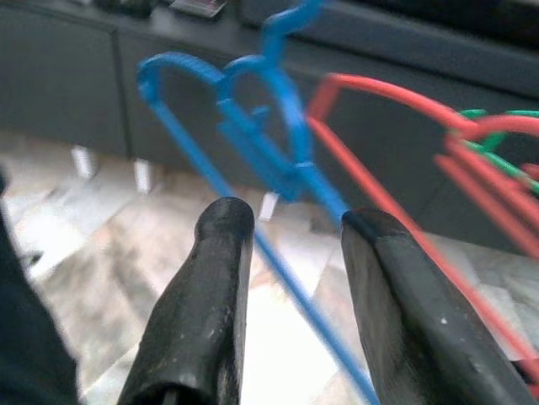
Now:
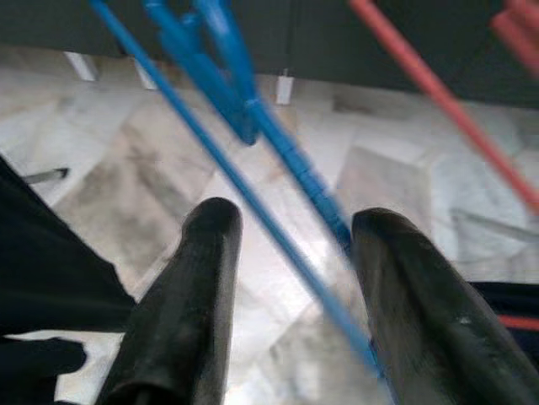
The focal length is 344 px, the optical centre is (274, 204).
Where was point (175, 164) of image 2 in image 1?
[153, 264]
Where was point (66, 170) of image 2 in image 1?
[38, 256]
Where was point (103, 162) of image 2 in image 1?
[79, 252]
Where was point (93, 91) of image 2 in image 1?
[86, 186]
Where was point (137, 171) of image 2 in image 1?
[113, 266]
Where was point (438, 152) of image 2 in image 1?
hidden
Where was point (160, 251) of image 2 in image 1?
[119, 356]
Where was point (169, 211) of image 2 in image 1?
[138, 310]
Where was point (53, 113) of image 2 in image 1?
[41, 202]
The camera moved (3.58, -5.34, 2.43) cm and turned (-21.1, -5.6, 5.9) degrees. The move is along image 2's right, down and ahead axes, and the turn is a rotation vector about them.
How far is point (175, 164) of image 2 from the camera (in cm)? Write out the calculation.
Match in image 1: (153, 264)
Lens distortion: small
Corrected for the turn = (153, 264) rotated by (21.1, 5.6, -5.9) degrees = (190, 146)
Disparity in y = 146 - 164 = -18 px
Pixels from centre = 146 - 204 = -58 px
Depth = (focal length * move down - pixels from centre * move ahead) / disparity = (344 * (-5.34) - (-58) * 2.43) / (-18) = (-1836.96 - (-140.94)) / (-18) = -1696.02 / (-18) = 94.2 cm
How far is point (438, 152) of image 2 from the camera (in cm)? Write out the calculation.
Match in image 1: hidden, so can't triangulate
Depth ≈ 101.5 cm
